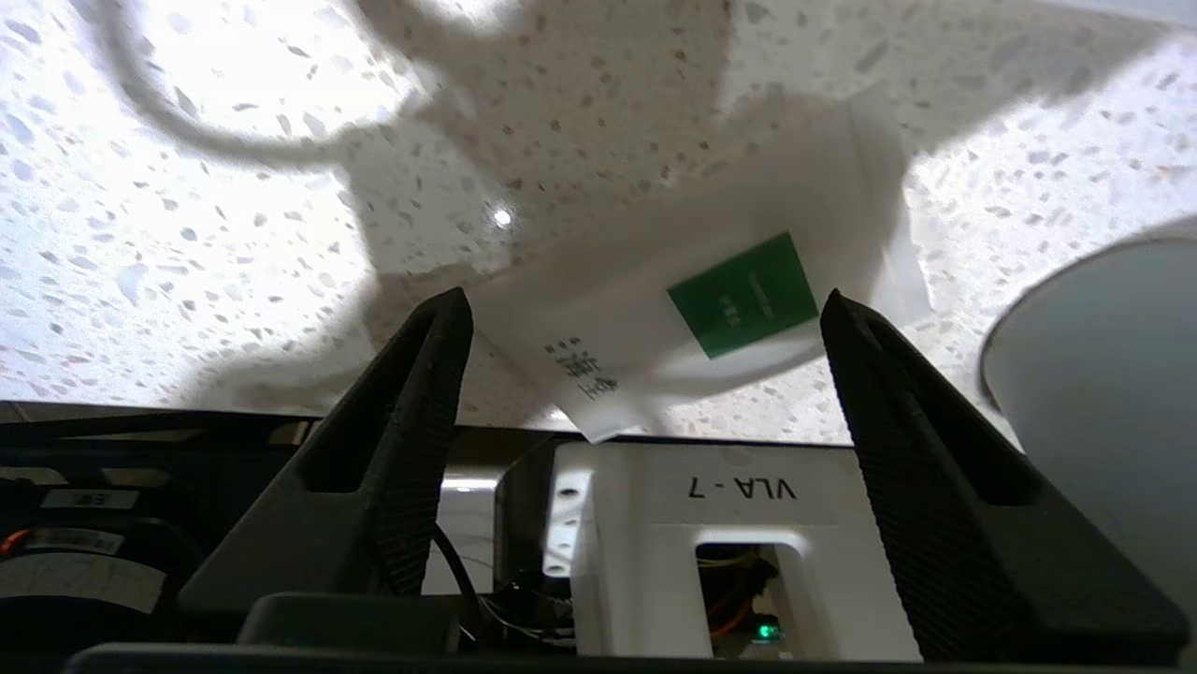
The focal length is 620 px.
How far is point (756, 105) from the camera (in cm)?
11.4
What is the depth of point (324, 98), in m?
0.109
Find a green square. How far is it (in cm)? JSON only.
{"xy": [745, 300], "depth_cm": 13.9}
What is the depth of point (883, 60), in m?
0.109
